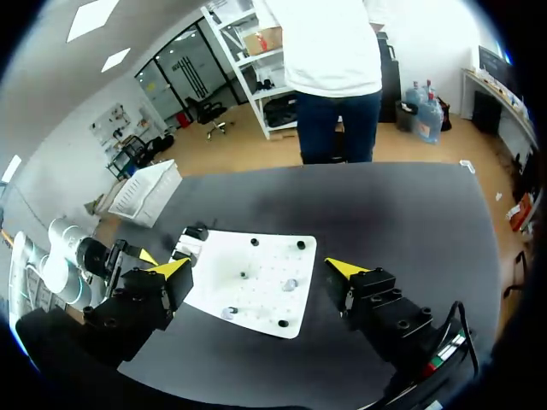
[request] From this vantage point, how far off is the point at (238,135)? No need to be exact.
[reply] 255 centimetres
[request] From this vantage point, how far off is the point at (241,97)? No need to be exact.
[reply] 359 centimetres
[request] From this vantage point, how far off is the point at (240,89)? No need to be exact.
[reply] 343 centimetres
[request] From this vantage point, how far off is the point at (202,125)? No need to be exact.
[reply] 376 centimetres
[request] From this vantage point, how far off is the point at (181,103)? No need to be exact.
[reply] 406 centimetres
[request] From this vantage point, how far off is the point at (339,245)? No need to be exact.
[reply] 25 centimetres
